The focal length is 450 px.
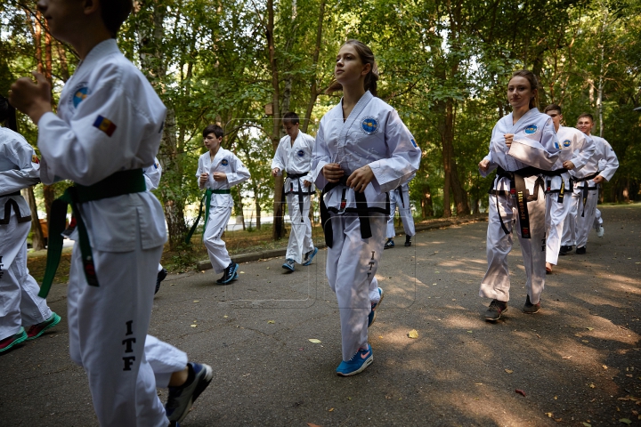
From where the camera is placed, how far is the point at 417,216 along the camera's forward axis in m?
25.2

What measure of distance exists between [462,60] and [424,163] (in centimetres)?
1052

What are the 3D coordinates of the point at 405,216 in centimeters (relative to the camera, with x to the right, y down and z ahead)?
(180, 7, 944)

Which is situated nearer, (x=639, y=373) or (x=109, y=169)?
(x=109, y=169)

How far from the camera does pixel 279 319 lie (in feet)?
15.1

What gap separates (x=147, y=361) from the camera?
7.25 feet

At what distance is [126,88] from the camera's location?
5.76 feet

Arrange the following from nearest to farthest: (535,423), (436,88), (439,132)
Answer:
(535,423), (436,88), (439,132)

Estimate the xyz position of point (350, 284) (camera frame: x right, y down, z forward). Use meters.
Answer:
(0.21, 0.50, 3.16)

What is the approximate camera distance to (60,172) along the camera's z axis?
5.59ft

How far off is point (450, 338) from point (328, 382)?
52.6 inches

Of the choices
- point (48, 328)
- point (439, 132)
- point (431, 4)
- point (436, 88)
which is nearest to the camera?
point (48, 328)

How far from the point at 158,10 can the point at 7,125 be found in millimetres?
5056

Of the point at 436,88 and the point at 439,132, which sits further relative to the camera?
the point at 439,132

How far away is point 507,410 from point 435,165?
21224 millimetres

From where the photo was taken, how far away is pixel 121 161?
1.77 metres

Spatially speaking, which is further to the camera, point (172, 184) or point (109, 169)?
point (172, 184)

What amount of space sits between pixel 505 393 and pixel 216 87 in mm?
9468

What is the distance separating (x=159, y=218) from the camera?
2.00 m

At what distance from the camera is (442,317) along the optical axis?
452 cm

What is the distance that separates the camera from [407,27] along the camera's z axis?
1308 cm

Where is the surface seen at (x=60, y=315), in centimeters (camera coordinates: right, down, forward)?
(-296, 116, 507)

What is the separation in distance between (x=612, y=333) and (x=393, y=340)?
1916mm
